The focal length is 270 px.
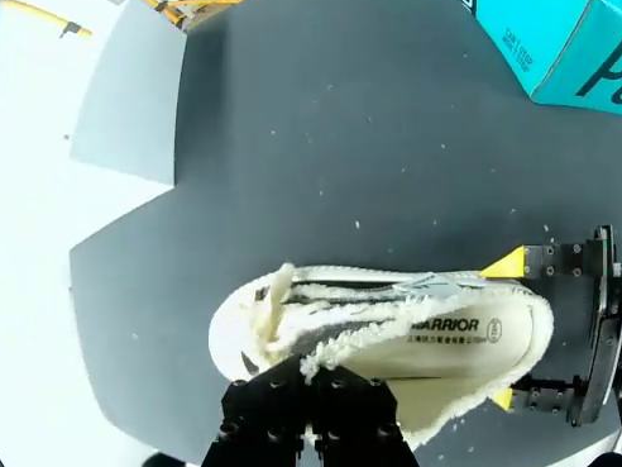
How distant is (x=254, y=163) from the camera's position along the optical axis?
9.87 inches

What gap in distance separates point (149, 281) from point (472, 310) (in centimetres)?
33.7

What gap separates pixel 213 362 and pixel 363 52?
359 millimetres

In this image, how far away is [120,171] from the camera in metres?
0.204

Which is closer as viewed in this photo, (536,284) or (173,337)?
(536,284)

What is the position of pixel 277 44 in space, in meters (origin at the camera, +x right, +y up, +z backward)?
(-0.038, 0.226, -0.259)

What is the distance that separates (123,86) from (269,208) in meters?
0.219

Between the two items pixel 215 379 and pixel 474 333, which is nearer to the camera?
pixel 474 333

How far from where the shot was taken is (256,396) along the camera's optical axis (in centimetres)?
7.4

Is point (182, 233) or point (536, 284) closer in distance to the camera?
point (536, 284)

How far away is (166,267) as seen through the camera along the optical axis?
27.6 cm

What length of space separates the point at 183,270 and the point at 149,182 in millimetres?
103

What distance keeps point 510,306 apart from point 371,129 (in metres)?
0.179

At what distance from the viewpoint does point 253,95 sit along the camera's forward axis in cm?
26.1

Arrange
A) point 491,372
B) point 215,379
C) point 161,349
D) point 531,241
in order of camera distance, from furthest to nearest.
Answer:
point 161,349 > point 215,379 > point 531,241 > point 491,372

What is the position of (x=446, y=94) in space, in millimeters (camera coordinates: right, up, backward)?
(122, 129, -196)

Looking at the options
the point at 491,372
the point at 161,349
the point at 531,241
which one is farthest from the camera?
the point at 161,349

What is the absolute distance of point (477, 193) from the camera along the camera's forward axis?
0.605 feet

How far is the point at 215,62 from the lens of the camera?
0.289m

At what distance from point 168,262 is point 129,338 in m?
0.152

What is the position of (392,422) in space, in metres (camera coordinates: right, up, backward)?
(0.025, -0.055, -0.062)

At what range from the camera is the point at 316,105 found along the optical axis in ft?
0.774

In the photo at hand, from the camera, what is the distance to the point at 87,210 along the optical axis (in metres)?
0.253
